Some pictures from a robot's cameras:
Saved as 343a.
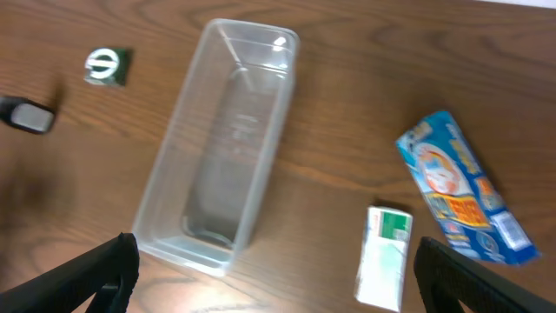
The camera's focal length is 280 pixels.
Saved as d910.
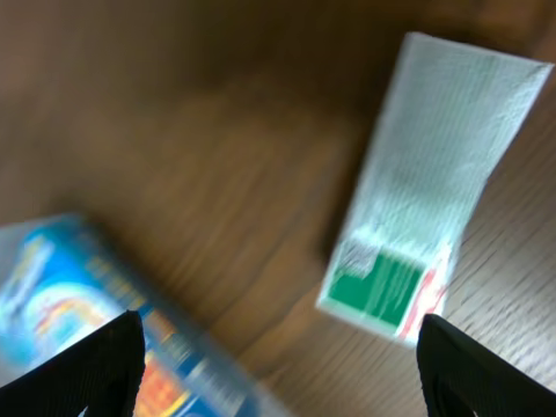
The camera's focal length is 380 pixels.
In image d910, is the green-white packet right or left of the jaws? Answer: right
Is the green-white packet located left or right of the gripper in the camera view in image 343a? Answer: right
